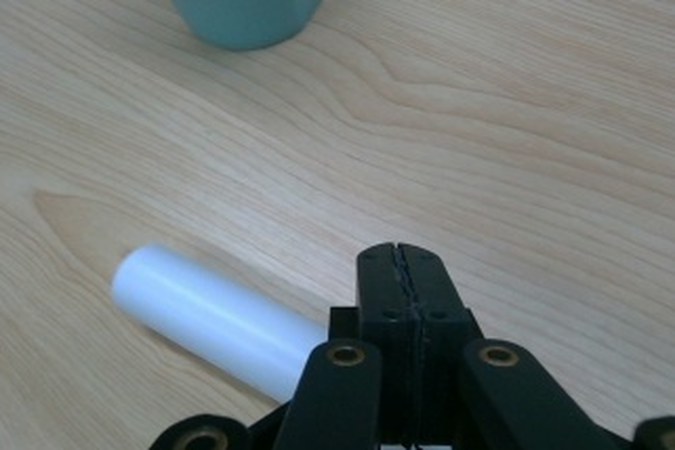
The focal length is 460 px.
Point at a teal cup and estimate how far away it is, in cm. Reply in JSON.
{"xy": [240, 26], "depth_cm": 19.8}
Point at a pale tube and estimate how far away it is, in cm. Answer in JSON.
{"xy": [257, 339], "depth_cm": 13.2}
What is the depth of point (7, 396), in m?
0.155
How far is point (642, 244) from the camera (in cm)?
14.8
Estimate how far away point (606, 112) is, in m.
0.170
